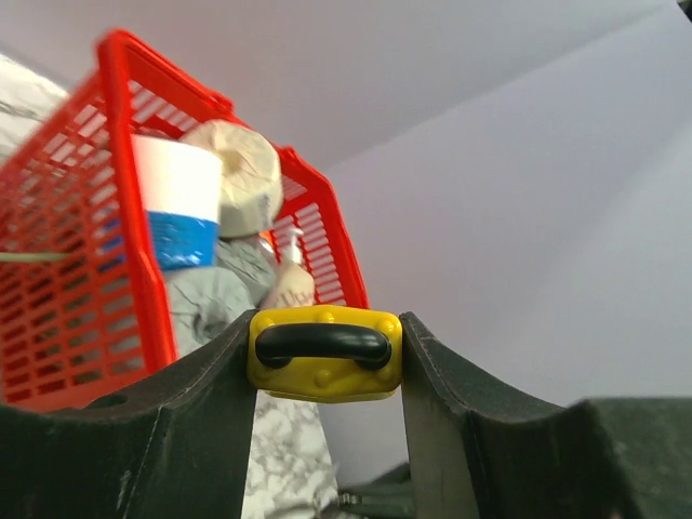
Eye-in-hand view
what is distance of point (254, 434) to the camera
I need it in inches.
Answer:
Around 27.5 inches.
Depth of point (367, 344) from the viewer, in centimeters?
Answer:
Close to 11.3 centimeters.
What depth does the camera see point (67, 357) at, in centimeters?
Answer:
Depth: 34.0 centimeters.
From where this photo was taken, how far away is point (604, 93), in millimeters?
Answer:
Point (604, 93) sits about 831 millimeters away.
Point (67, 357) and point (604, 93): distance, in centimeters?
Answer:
Around 97.7 centimeters.
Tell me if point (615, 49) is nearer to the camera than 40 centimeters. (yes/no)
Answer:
No.
